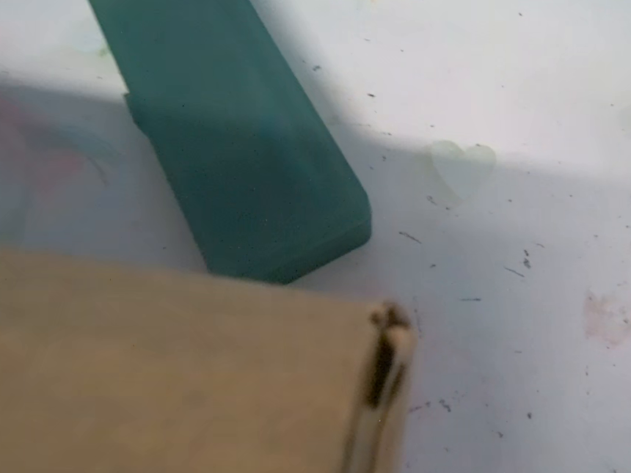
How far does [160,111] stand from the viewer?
0.254 m

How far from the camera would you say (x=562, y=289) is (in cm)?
20.7

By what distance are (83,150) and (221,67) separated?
7.7 cm

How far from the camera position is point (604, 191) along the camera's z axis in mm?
227

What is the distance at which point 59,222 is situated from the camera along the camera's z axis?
264 millimetres

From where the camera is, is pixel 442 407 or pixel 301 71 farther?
pixel 301 71

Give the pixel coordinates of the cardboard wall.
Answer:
(48, 457)

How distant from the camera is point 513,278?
214 mm

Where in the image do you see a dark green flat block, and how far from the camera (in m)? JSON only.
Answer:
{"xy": [224, 107], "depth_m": 0.250}

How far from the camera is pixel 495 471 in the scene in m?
0.178

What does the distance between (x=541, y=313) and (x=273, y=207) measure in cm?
12.3

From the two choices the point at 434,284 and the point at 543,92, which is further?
the point at 543,92

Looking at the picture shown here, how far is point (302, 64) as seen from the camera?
291mm

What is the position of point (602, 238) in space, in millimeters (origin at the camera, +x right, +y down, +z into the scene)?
(138, 0, 215)

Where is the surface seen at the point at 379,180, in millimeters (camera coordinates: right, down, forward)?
(34, -26, 249)

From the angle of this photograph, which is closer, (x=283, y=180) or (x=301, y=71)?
(x=283, y=180)

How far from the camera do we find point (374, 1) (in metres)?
0.310

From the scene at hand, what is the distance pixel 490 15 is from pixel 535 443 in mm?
236

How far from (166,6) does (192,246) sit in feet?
0.385
